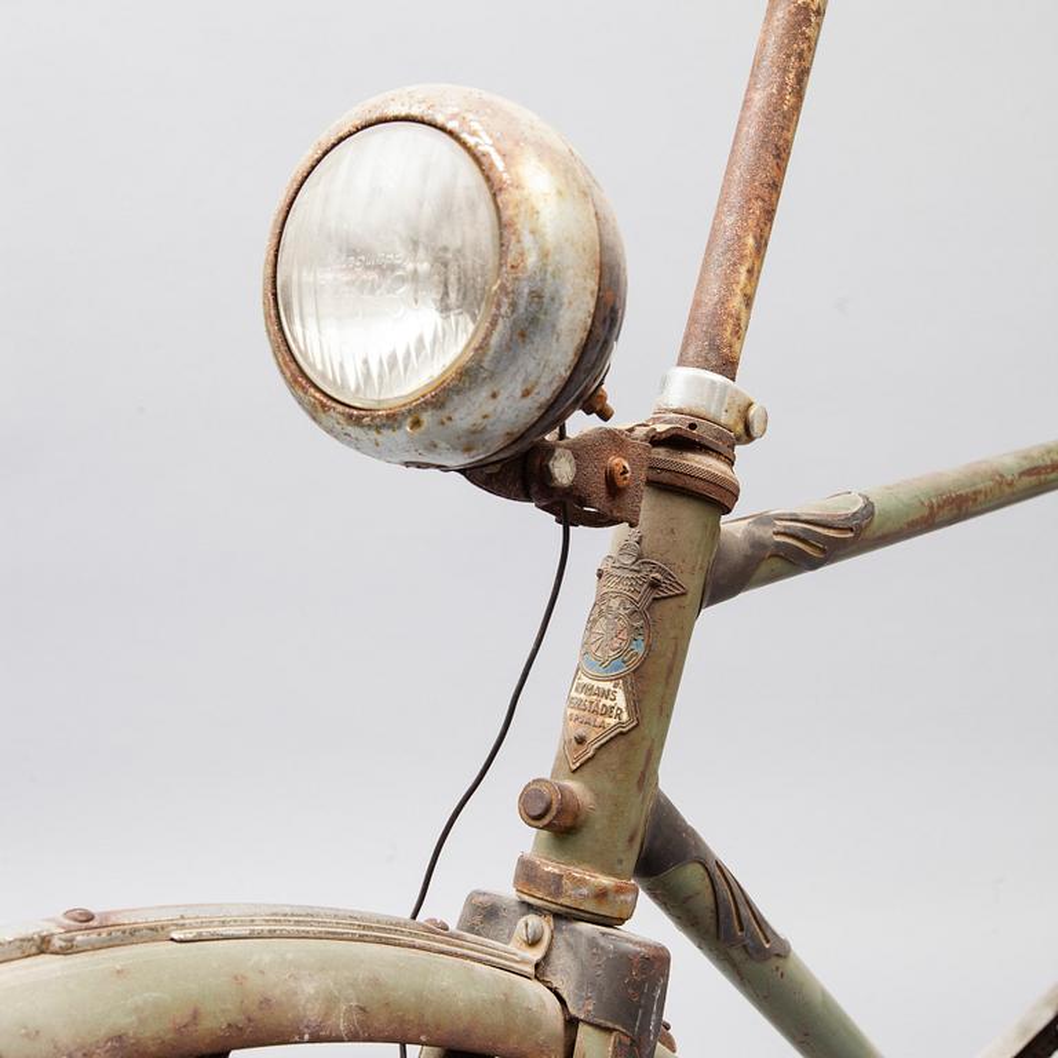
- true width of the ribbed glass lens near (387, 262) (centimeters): 8.1
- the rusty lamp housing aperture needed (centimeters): 10.4
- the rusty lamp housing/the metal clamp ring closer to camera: rusty lamp housing
